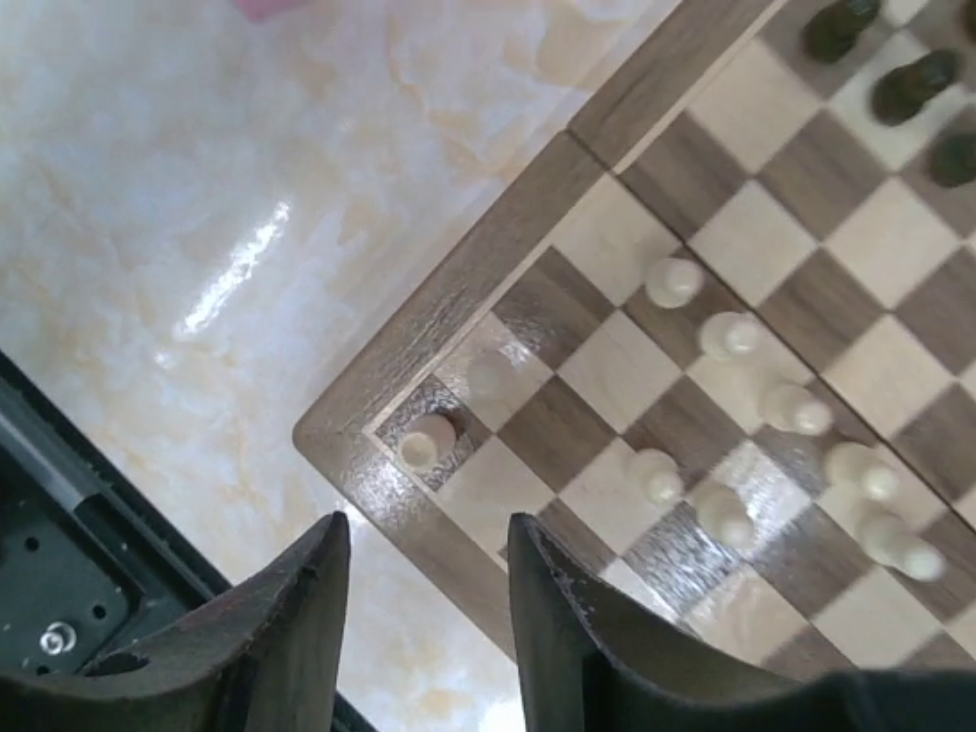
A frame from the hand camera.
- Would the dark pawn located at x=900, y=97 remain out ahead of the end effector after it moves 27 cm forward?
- No.
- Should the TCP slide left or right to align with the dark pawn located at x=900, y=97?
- Right.
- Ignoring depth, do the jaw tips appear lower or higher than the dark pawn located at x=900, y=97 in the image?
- Lower.
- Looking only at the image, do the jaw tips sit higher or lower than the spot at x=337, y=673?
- Higher.
